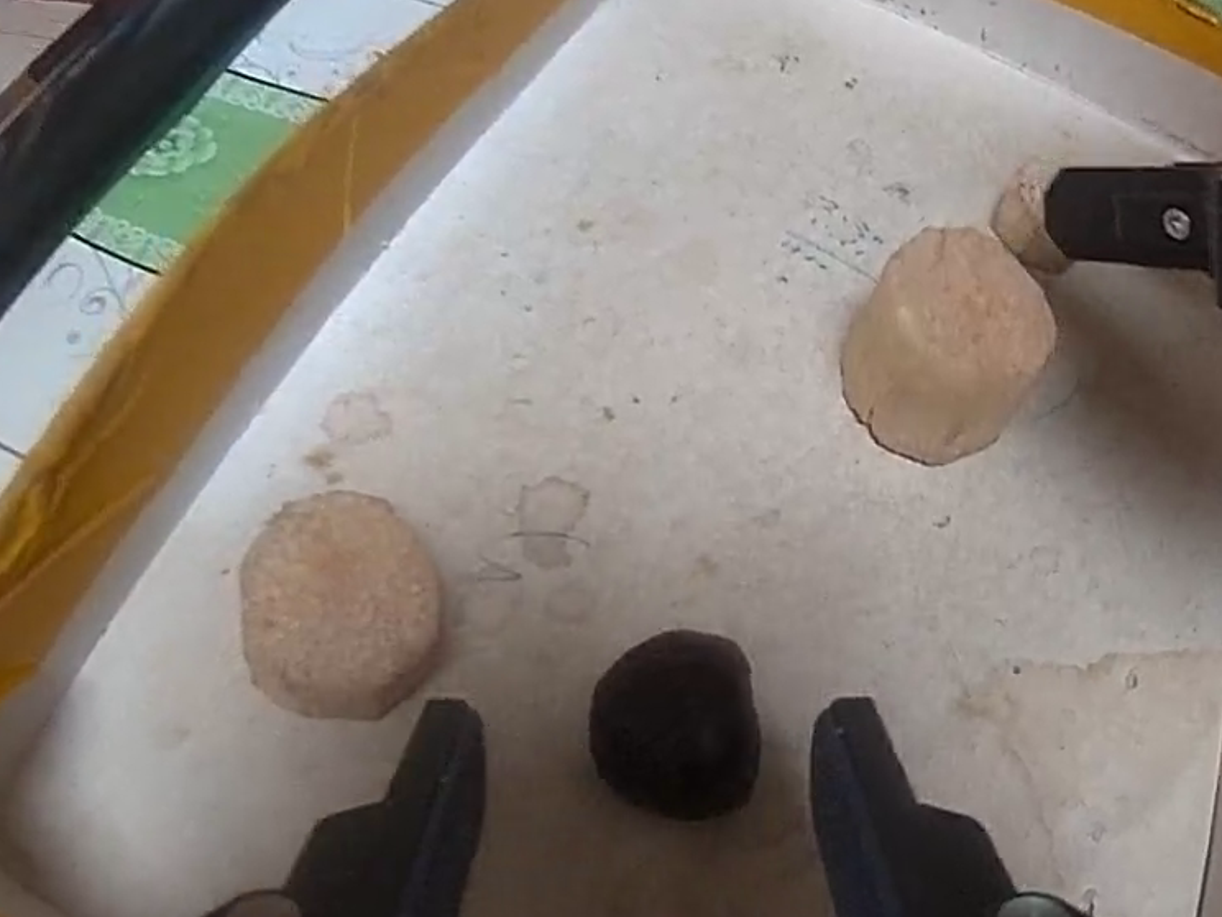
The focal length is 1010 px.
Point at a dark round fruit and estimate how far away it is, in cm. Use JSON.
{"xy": [672, 723], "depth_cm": 12.9}
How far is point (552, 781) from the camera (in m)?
0.138
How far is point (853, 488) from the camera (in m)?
0.174
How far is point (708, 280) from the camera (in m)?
0.194
